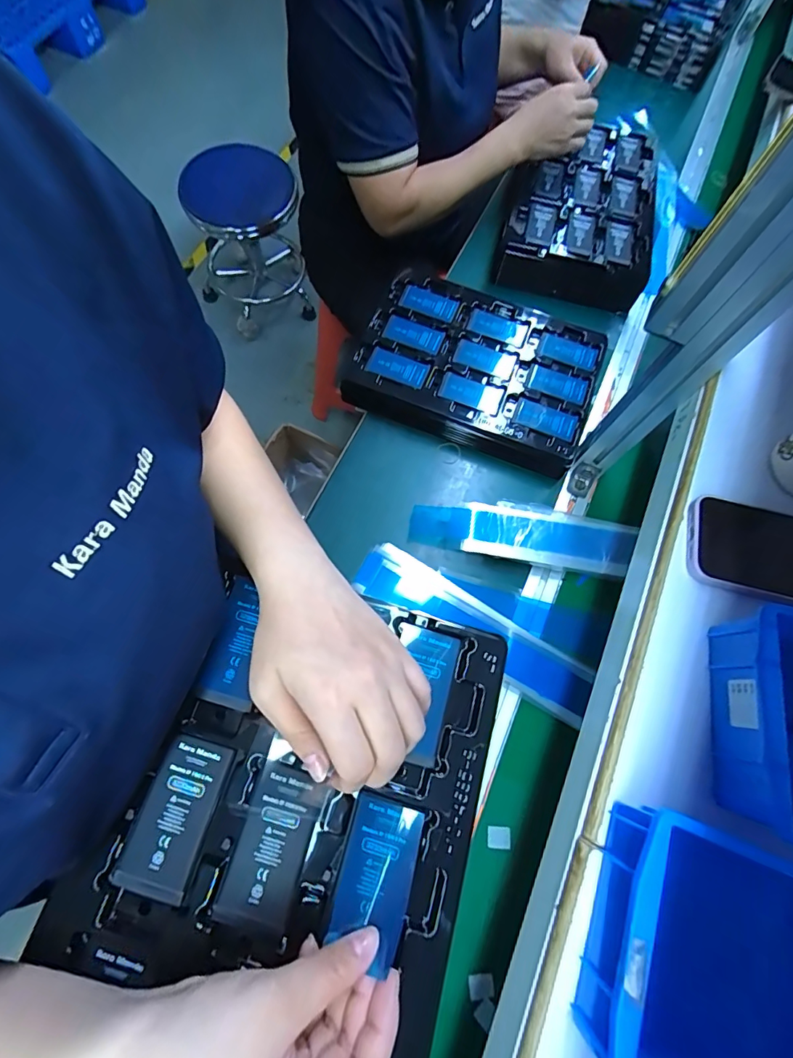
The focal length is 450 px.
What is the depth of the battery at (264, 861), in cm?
27.5
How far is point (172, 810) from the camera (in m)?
0.276
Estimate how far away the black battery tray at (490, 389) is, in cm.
67.3
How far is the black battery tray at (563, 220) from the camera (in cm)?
77.5
